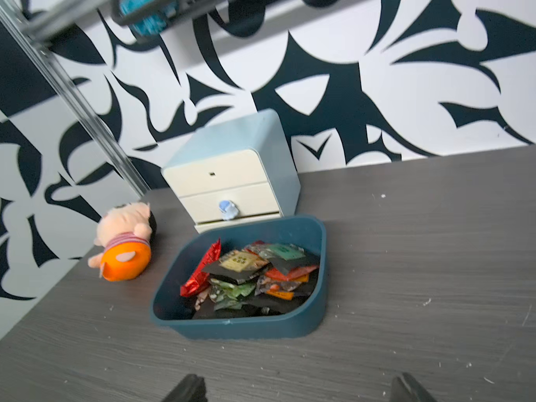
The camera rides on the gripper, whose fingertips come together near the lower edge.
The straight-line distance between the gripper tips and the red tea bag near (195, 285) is 0.327 m.
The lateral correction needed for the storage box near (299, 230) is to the left.
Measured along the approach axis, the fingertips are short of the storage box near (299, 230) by 0.297 m.
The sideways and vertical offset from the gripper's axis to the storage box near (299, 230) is 0.013 m to the left and 0.082 m down.
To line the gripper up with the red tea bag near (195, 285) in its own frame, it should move 0.162 m to the left and 0.141 m down.
